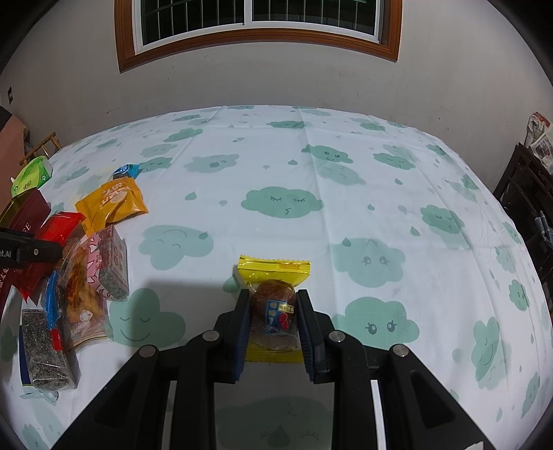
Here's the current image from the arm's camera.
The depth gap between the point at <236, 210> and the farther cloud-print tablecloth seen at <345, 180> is 3.5 cm.
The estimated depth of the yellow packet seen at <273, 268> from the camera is 12.2 cm.
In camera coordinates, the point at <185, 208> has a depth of 18.6 cm.
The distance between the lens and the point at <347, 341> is 7.1 cm.
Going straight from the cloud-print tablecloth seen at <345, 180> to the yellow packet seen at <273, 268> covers 15.1 cm.
